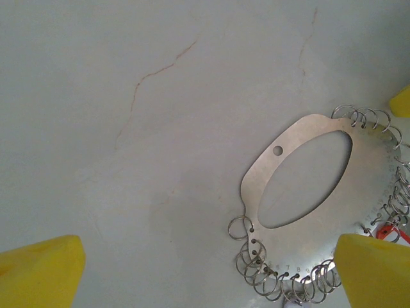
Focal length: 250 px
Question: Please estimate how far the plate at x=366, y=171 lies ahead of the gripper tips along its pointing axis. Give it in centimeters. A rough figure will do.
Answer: 13 centimeters

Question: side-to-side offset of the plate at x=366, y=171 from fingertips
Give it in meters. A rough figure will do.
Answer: 0.15 meters to the right

